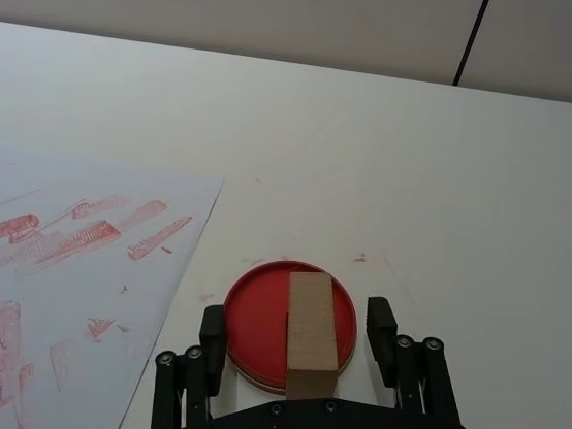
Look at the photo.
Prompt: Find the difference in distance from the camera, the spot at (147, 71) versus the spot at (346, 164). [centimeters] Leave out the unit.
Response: 7.6

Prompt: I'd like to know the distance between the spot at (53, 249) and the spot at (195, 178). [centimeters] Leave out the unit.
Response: 9.4

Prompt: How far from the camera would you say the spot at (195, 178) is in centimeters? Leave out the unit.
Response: 27.2

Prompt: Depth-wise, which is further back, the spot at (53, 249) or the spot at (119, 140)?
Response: spot at (119, 140)

